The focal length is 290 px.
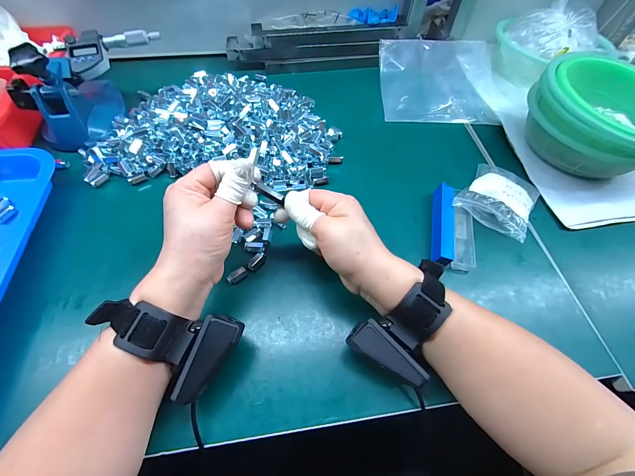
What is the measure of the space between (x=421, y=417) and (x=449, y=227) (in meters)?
0.353

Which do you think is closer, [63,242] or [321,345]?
[321,345]

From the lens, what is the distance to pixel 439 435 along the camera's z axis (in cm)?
48.4

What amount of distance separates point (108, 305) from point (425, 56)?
0.591m

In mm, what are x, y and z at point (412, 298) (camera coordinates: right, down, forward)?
(78, 50, 240)

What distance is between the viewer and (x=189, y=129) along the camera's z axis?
0.388 m

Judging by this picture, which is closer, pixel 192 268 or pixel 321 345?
pixel 192 268

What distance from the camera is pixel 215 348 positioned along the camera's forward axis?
0.771ft

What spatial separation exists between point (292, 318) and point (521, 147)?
16.45 inches

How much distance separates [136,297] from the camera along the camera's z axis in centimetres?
22.3

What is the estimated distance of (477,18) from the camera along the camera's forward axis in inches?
23.91

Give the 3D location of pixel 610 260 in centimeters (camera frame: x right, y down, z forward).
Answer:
(34.7, 2.7, 34.8)

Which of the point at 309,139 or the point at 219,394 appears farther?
the point at 309,139

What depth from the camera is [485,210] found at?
34.2cm

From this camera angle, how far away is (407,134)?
0.458m

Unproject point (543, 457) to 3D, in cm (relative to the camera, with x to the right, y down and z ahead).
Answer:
(16.2, 15.7, 21.0)

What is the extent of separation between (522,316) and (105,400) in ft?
1.232

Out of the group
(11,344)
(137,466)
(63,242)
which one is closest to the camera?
(137,466)

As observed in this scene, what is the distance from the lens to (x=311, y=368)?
276 mm

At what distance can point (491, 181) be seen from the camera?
1.216 feet

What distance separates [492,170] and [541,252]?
0.126 m

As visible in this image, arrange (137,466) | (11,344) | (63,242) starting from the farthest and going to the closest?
(63,242) → (11,344) → (137,466)

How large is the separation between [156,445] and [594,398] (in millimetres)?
337
